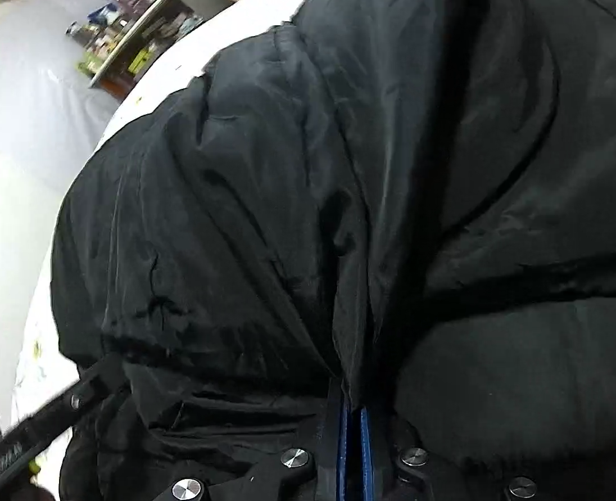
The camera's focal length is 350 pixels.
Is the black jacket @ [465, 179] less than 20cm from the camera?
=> Yes
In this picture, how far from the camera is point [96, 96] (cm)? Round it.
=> 145cm
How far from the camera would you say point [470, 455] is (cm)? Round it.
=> 8cm
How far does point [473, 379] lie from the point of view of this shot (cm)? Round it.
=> 9cm
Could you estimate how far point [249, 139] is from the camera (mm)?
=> 122mm
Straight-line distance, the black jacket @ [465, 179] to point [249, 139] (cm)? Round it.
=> 8cm
